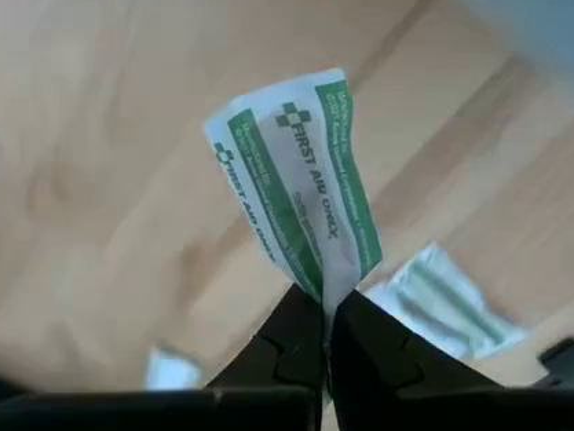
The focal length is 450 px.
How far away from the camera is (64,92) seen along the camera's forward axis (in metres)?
0.19

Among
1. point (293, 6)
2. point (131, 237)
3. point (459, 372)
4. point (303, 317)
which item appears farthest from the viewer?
point (131, 237)

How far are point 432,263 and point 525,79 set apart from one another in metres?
0.10

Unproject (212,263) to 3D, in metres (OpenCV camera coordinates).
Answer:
(-0.040, 0.026, 0.238)

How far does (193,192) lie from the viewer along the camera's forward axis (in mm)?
216

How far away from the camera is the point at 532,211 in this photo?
0.23 metres

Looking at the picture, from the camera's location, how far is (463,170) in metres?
0.21

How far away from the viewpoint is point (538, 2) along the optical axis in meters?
0.17

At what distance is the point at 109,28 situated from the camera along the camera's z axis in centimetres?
17.6

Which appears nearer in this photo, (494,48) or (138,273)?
(494,48)

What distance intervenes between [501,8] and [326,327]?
15.6 cm

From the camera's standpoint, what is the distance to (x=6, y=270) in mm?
238

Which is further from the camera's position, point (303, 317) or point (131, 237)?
point (131, 237)

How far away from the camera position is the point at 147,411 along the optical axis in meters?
0.03

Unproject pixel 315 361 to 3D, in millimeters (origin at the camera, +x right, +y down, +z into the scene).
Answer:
(4, 22, 67)

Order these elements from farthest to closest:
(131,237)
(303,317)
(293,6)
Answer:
(131,237)
(293,6)
(303,317)

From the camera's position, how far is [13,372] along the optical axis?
0.28 metres

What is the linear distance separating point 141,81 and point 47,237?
0.10 metres

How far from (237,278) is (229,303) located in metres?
0.02

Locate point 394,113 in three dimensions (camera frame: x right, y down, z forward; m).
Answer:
(0.047, -0.045, 0.197)

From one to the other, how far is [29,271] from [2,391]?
111 mm

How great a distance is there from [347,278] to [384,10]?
12.7cm

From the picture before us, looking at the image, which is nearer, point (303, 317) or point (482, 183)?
point (303, 317)
